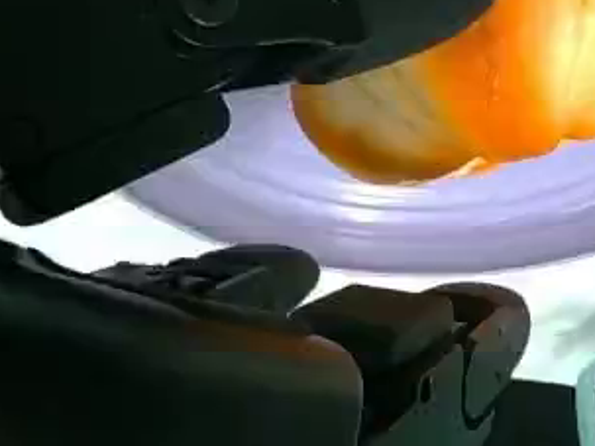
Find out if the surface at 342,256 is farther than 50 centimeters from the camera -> no
